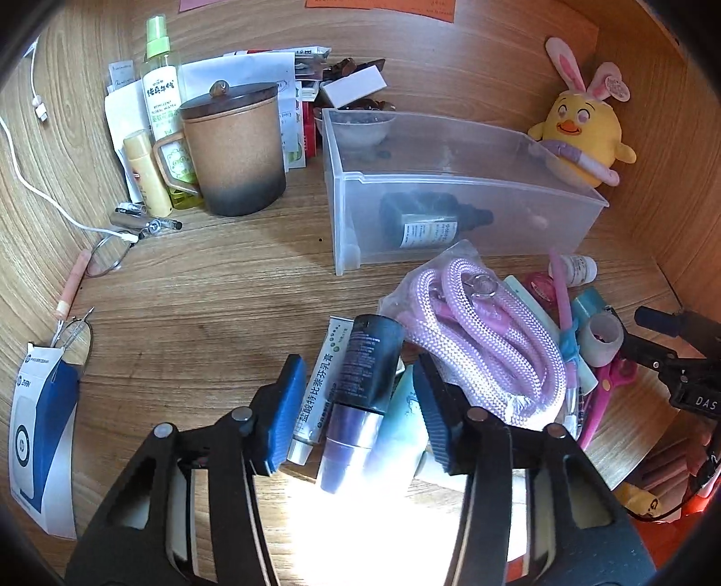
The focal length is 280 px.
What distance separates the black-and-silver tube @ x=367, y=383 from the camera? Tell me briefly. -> Roughly 11.3 cm from the viewpoint.
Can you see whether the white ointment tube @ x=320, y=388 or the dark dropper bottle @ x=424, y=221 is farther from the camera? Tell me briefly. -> The dark dropper bottle is more distant.
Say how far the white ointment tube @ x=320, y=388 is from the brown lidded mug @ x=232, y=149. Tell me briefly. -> approx 18.8 cm
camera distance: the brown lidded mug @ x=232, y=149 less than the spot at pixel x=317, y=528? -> No
